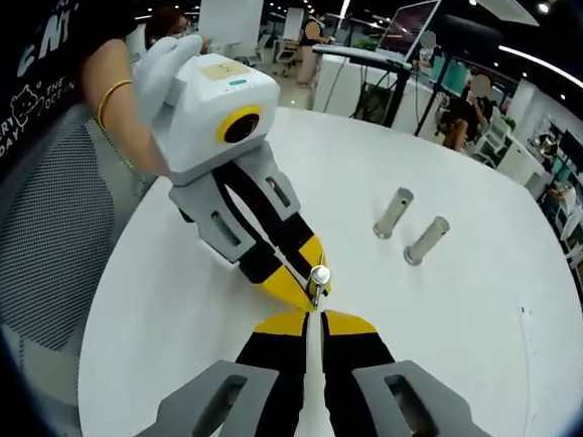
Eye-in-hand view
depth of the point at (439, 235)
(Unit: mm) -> 174 mm
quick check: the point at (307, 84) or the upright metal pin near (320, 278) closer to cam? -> the upright metal pin near (320, 278)
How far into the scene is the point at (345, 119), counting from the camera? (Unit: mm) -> 462 mm
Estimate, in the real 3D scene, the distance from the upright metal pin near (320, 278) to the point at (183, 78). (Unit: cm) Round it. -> 14 cm
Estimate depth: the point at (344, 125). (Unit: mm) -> 432 mm
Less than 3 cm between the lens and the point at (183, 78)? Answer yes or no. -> no
